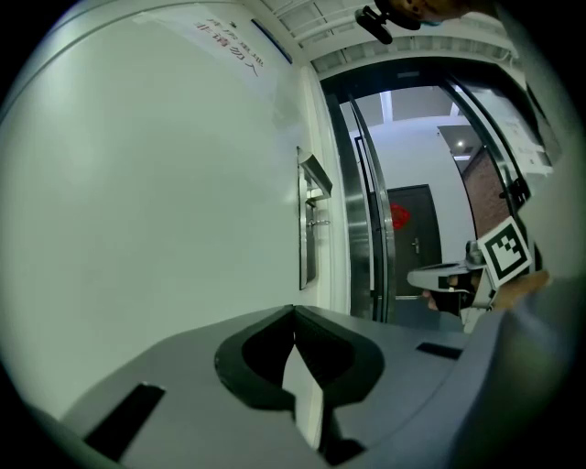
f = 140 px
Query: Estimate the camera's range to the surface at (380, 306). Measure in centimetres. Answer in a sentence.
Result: The camera sees the surface at (380, 306) at a depth of 51.4 cm.
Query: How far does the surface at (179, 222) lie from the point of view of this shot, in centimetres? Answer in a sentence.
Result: From the lens, the surface at (179, 222) is about 10.3 cm away.
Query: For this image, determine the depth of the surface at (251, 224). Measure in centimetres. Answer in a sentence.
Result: Relative to the camera, the surface at (251, 224) sits at a depth of 17.5 cm.
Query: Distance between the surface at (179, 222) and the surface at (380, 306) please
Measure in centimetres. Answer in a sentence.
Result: As the crow flies, the surface at (179, 222) to the surface at (380, 306) is 72.1 cm.
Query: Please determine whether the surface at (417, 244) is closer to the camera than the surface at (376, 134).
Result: Yes.
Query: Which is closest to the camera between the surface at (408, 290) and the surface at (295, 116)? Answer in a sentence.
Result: Between the surface at (408, 290) and the surface at (295, 116), the one closer to the camera is the surface at (295, 116).
